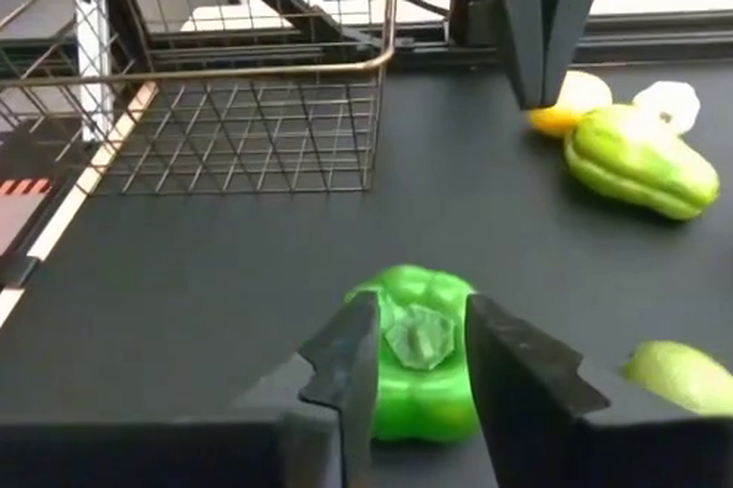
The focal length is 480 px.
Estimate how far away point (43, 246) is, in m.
0.355
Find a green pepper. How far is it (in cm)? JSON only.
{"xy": [426, 412], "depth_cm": 18.9}
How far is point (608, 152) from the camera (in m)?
0.320
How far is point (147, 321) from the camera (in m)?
0.303
